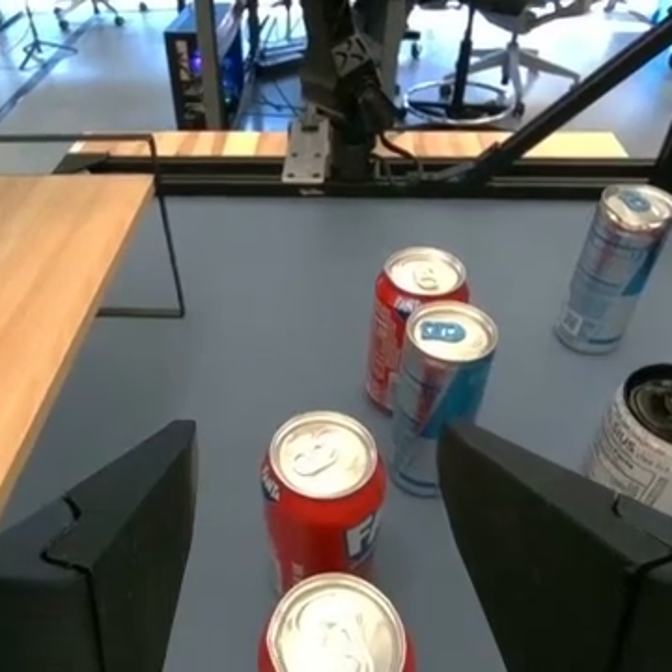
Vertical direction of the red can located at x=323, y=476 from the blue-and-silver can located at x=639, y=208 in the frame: down
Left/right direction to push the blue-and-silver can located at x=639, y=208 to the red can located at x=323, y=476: left.
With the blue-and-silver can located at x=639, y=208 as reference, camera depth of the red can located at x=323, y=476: closer.
